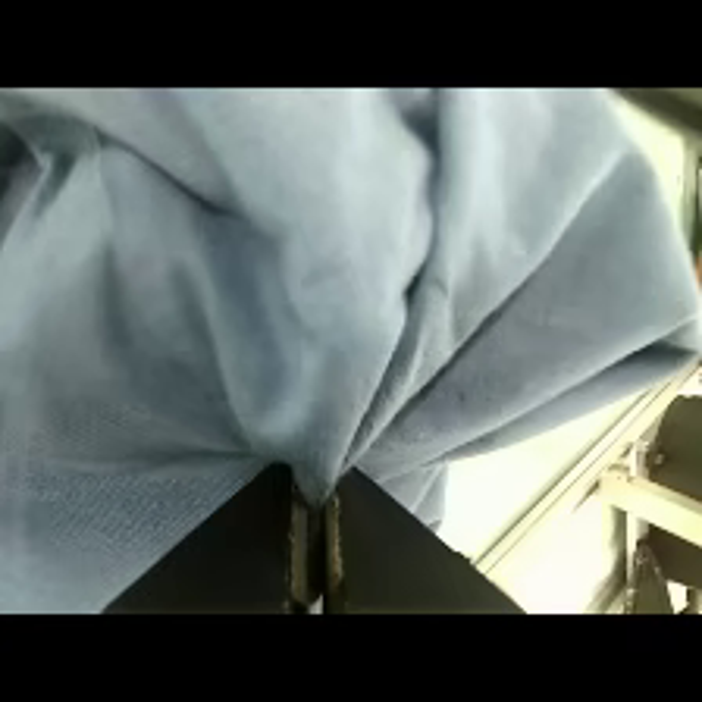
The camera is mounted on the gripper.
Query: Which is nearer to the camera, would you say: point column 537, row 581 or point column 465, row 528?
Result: point column 465, row 528
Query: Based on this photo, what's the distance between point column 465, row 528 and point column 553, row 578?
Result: approximately 5.2in
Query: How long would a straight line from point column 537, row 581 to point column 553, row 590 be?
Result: approximately 1.2in
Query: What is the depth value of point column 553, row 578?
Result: approximately 19.0in
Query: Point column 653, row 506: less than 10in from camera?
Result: no
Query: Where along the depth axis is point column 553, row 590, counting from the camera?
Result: approximately 19.1in
